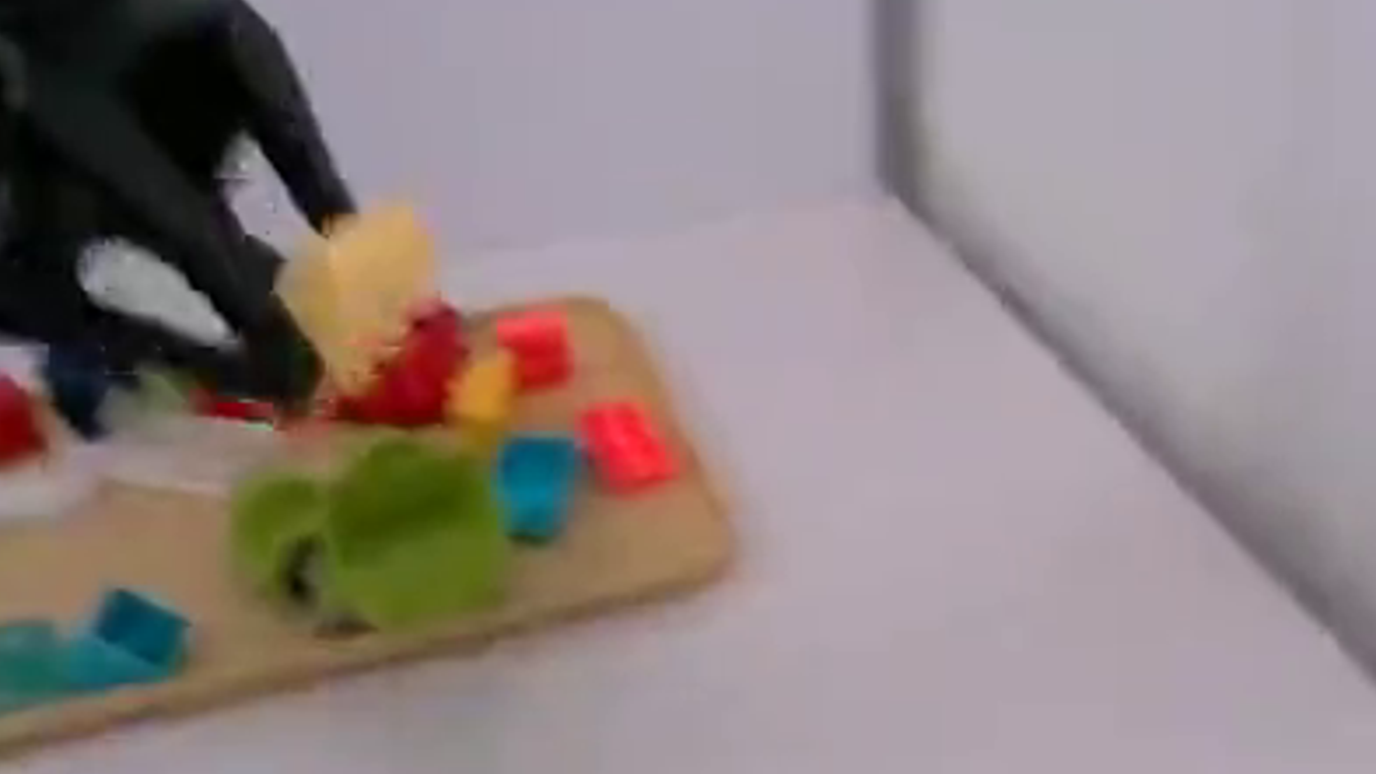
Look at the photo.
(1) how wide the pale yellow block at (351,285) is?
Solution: 1.4in
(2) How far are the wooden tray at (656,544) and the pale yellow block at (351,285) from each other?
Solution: 11.0in
